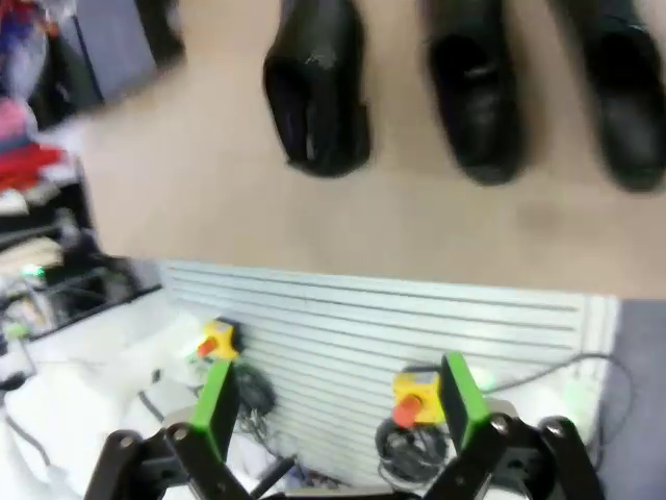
camera proximity the surface at [407, 240] vs the surface at [497, 299]	surface at [407, 240]
farther target (the surface at [430, 163], the surface at [282, 167])	surface at [282, 167]
estimated depth of the surface at [244, 180] (centimetres)	52.3
the surface at [116, 47] observed depth (centimetres)	49.6
the surface at [221, 159] depth estimate (centimetres)	53.7
